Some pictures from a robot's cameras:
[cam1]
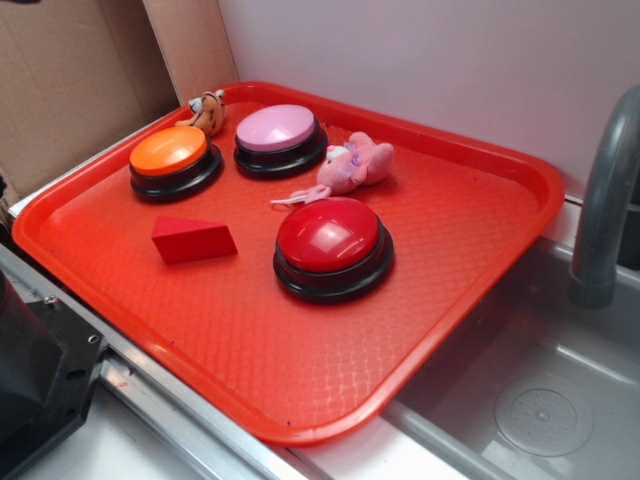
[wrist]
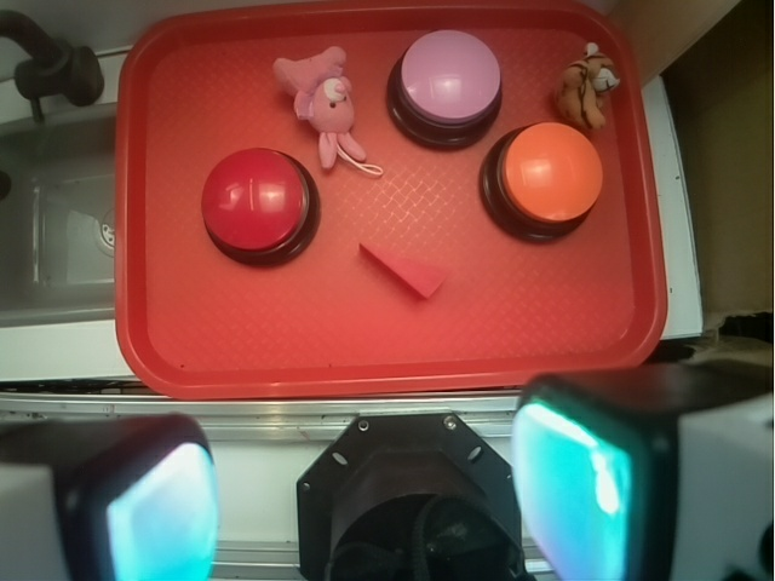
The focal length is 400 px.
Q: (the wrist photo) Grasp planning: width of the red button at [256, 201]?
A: 8 centimetres
